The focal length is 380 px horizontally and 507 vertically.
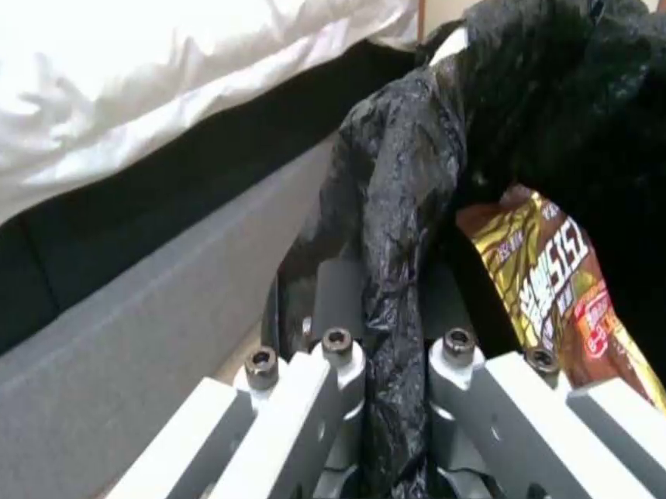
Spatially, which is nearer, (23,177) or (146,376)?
(23,177)

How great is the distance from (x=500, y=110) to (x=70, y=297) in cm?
47.4

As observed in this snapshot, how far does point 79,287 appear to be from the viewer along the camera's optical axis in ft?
1.461

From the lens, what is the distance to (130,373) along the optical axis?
49.5cm

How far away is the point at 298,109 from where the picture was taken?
2.148 ft

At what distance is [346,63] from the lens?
720 millimetres

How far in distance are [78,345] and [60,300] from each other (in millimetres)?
43

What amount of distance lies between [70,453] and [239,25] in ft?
1.420

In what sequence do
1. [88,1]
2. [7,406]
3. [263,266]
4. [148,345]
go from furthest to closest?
[263,266], [148,345], [7,406], [88,1]

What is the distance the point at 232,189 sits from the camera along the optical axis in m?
0.590

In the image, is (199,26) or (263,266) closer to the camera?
(199,26)

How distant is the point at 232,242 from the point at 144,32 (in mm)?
267

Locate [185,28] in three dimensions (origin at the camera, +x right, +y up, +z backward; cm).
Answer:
(-15.8, 17.9, -41.0)

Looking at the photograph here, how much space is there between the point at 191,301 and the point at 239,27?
28.7 cm

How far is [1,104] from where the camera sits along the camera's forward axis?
0.310 m

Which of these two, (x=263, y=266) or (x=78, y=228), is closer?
(x=78, y=228)

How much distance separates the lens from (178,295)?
0.530 meters

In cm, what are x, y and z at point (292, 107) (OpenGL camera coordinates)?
(-6.7, 17.9, -63.9)

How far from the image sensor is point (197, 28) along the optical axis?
420 millimetres

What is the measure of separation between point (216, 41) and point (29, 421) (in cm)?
37.4

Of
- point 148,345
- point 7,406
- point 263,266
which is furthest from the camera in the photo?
point 263,266

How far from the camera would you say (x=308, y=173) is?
726 mm

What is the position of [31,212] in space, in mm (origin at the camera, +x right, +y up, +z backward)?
(-304, 28, -388)
